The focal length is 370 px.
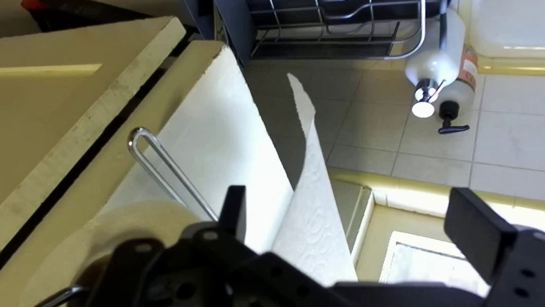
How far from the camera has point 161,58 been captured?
0.354m

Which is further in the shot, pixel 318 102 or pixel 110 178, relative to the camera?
pixel 318 102

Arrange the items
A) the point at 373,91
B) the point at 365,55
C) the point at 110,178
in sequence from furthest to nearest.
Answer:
the point at 373,91, the point at 365,55, the point at 110,178

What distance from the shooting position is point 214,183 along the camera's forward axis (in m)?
0.377

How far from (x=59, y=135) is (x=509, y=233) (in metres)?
0.293

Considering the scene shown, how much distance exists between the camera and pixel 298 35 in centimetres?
67.1

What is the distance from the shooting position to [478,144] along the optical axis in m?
0.570

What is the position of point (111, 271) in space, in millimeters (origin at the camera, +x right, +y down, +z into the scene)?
(-42, 31, 97)

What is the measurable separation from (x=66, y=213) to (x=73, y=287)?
11.2cm

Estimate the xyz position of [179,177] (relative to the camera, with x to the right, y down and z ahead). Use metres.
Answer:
(-0.075, 0.019, 0.302)

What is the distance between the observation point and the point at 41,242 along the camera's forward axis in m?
0.259

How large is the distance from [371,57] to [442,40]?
10.8cm

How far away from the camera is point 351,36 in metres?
0.623

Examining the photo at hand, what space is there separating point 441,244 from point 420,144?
6.18 inches

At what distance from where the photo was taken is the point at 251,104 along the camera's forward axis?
1.357 feet

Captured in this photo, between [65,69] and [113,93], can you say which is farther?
[65,69]

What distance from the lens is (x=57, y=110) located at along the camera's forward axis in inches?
12.32

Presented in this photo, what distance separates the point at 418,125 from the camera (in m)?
0.618

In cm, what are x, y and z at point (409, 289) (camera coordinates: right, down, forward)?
(3.4, 3.4, 9.3)

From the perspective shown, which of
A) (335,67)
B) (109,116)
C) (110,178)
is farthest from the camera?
(335,67)

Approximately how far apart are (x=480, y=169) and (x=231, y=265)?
548 millimetres

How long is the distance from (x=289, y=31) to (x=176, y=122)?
1.399ft

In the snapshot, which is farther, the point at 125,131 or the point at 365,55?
the point at 365,55
